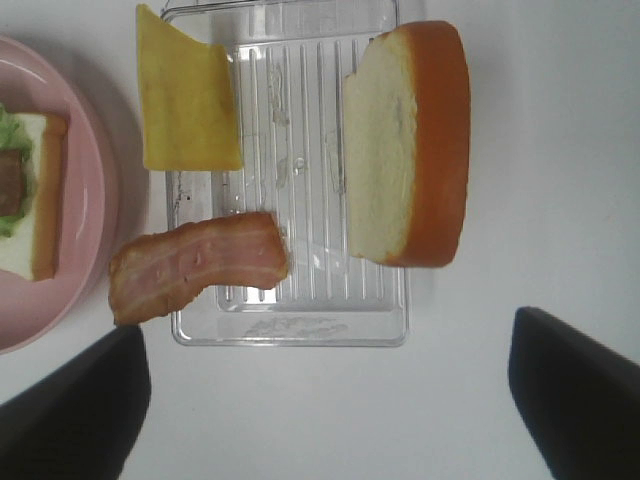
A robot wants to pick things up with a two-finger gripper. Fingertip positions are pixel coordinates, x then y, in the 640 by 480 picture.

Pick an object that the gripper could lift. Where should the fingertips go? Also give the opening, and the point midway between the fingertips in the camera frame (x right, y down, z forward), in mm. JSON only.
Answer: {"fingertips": [[329, 138], [522, 172]], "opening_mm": 78, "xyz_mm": [42, -27, 203]}

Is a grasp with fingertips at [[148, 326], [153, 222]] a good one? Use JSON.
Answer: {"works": true}

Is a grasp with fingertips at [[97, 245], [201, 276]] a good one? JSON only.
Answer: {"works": true}

